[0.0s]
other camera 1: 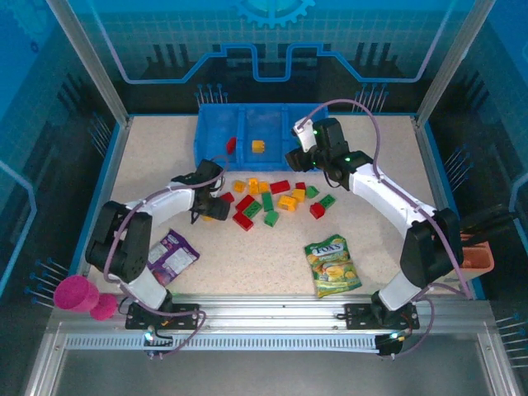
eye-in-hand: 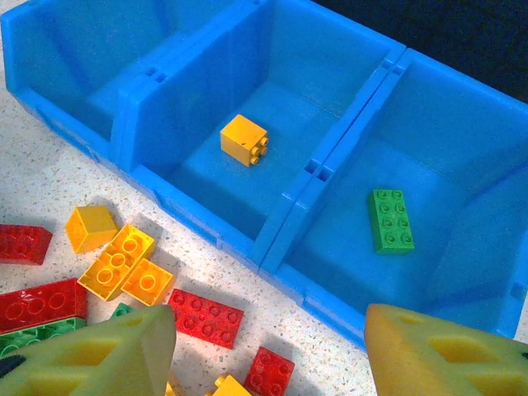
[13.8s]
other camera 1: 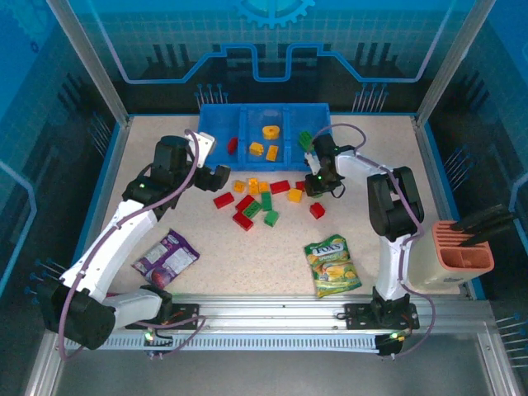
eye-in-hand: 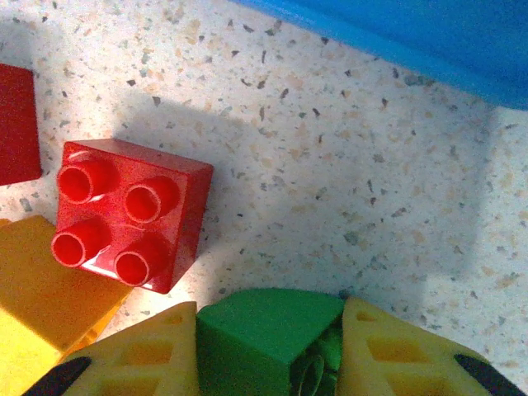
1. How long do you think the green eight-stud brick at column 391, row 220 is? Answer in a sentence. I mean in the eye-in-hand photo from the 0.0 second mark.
The estimate for the length of the green eight-stud brick at column 391, row 220 is 66 mm.
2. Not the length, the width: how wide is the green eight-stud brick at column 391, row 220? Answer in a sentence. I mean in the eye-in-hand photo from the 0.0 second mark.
The green eight-stud brick at column 391, row 220 is roughly 34 mm across.
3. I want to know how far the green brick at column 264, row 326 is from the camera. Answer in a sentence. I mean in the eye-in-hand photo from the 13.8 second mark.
Along the camera's viewing axis, the green brick at column 264, row 326 is 76 mm out.
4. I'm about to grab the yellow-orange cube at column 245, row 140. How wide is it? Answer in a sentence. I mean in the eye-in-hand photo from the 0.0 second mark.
The yellow-orange cube at column 245, row 140 has a width of 51 mm.
